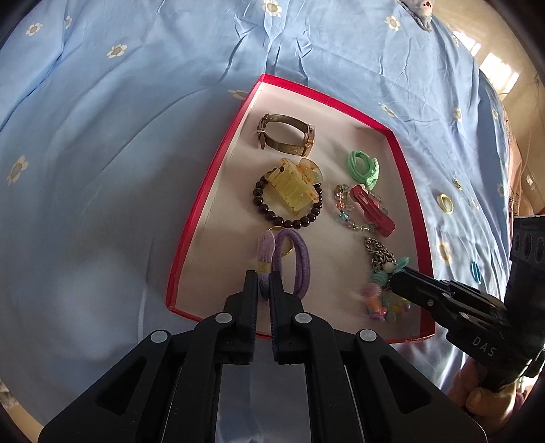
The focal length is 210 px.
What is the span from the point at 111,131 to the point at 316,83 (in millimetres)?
308

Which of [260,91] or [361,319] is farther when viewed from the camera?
[260,91]

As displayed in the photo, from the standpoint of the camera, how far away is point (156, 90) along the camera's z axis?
20.9cm

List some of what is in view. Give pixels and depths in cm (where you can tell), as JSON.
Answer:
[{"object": "shallow red box", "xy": [218, 160], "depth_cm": 14.5}, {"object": "purple hair tie", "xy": [300, 262]}, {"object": "dark beaded bracelet", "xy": [273, 215]}, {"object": "light blue bedsheet", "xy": [102, 136], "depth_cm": 15.7}, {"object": "lilac thread tassel", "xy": [267, 247]}]

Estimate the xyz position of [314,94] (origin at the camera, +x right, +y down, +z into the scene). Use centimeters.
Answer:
(7.1, -17.7, 24.0)

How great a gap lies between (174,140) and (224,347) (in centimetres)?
16.1

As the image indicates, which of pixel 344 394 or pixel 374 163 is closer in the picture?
pixel 344 394

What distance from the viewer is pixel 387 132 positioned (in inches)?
10.14

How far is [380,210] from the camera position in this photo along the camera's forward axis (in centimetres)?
19.5

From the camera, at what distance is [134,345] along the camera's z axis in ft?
0.302

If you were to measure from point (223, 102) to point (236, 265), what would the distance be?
0.181m

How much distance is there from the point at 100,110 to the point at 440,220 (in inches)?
19.48

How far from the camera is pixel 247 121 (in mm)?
206

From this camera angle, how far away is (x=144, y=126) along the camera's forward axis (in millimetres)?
157

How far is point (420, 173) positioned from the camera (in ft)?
0.864

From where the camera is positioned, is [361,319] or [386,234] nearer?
[361,319]

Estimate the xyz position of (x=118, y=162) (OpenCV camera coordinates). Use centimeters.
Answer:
(-11.5, -5.0, 13.3)

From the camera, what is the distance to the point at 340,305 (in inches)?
5.54
